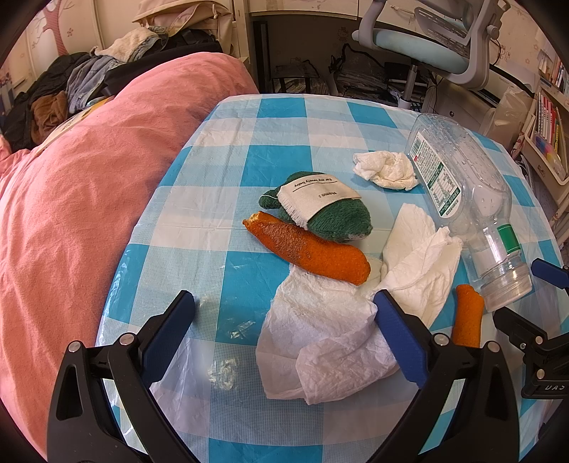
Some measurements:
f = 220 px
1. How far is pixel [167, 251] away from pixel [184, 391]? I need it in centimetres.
8.5 centimetres
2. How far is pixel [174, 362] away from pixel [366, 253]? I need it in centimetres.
12.6 centimetres
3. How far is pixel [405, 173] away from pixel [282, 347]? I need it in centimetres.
15.7 centimetres
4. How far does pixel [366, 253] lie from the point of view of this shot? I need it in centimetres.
12.7 centimetres
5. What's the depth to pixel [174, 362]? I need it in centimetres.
9.0 centimetres
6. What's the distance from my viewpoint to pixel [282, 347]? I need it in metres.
0.097 metres
